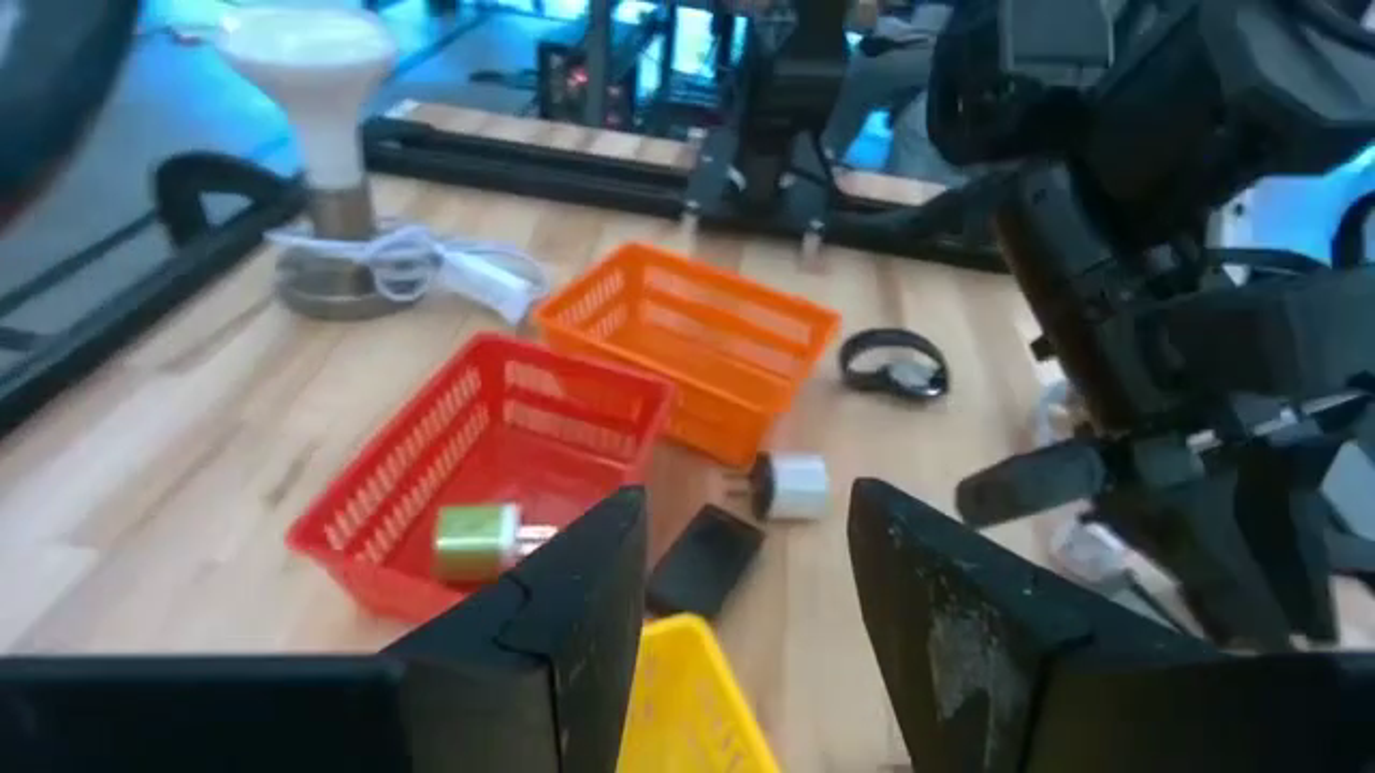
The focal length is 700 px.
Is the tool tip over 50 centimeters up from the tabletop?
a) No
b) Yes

a

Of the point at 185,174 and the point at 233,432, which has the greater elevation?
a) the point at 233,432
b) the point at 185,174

b

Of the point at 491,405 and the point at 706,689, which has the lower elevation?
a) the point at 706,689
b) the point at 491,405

b

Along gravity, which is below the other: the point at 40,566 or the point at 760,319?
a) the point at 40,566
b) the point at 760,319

a

